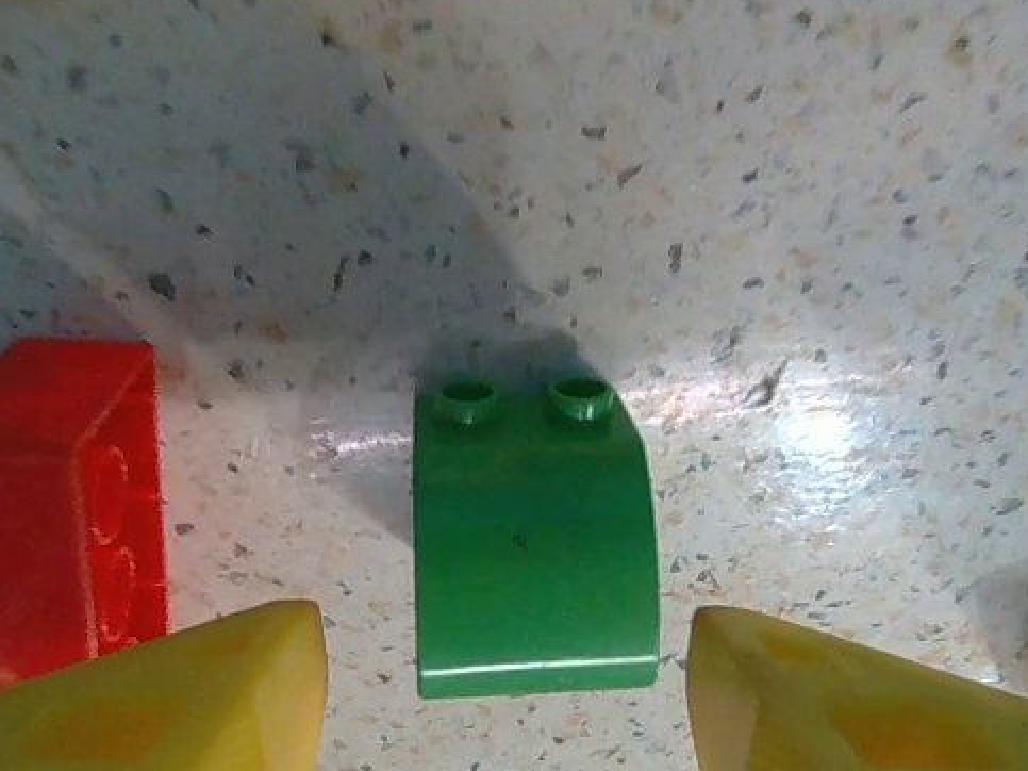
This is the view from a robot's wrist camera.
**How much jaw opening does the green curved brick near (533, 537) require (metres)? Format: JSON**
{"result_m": 0.032}

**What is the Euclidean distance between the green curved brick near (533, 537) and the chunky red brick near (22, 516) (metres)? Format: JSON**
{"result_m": 0.061}

